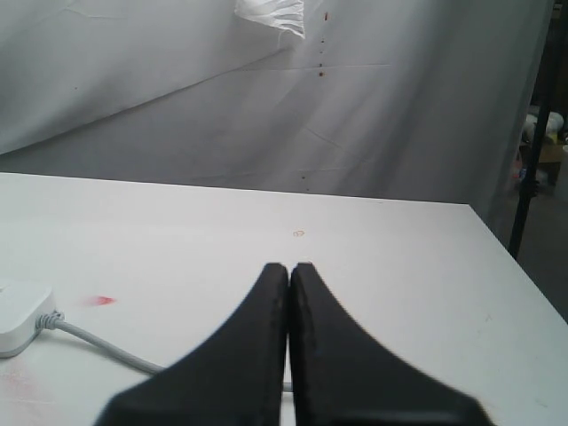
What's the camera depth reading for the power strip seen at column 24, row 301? About 39.1 cm
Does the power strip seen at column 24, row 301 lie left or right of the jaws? Left
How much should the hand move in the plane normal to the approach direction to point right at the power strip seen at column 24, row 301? Left by 22.8 cm, then down by 15.3 cm
